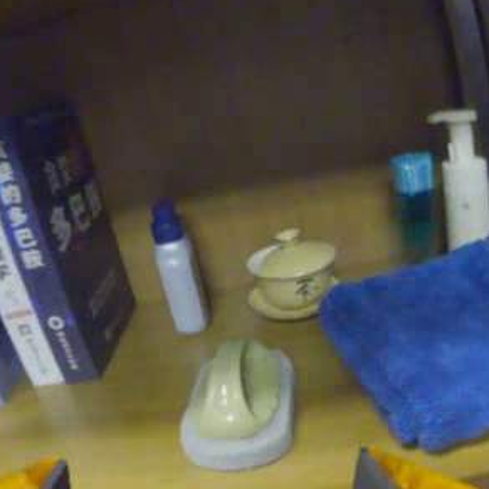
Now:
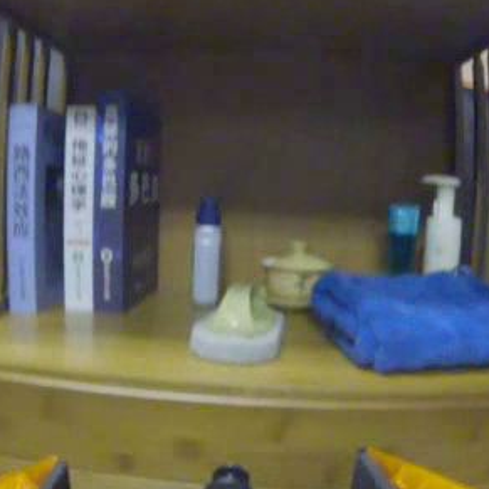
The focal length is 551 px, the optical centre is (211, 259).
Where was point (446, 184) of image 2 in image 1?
[459, 119]
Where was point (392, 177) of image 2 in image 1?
[385, 108]
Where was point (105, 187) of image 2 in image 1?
[22, 244]
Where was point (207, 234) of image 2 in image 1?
[171, 252]
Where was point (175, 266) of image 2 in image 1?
[148, 281]
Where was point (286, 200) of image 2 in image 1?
[257, 174]
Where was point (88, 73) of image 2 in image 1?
out of view
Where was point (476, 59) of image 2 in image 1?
out of view
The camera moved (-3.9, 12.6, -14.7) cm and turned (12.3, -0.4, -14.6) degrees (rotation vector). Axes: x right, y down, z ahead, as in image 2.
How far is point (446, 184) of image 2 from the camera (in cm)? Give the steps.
Same point in image 1: (459, 119)
Lens distortion: too large to triangulate
Depth ≈ 60.4 cm
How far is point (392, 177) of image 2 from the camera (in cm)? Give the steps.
Same point in image 1: (385, 108)
Lens distortion: too large to triangulate
Depth ≈ 70.3 cm
